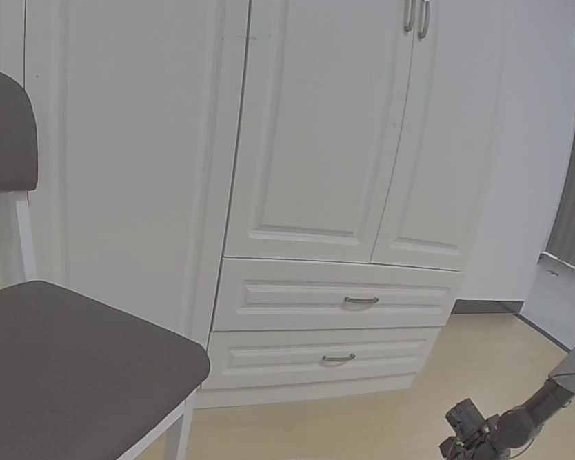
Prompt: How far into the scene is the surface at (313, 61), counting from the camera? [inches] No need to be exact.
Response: Maybe 30 inches.

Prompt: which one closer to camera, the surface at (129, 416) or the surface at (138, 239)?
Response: It's the surface at (129, 416).

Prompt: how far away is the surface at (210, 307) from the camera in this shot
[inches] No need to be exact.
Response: About 31 inches from the camera.

